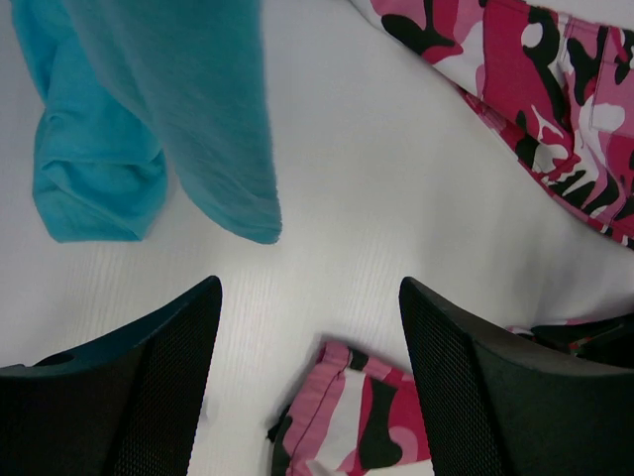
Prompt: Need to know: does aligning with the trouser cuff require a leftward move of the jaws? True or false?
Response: False.

